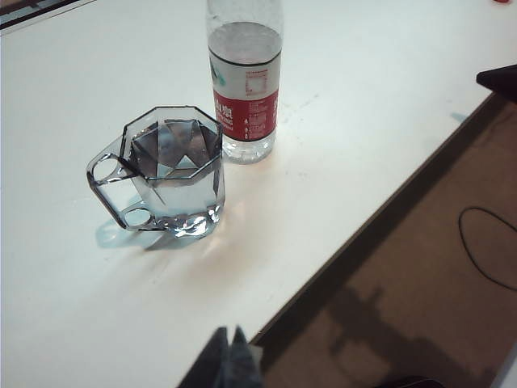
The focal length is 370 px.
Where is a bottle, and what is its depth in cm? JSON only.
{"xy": [245, 28], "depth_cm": 28.6}
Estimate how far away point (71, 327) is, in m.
0.30
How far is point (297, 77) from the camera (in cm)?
49.8
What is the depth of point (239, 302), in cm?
31.6
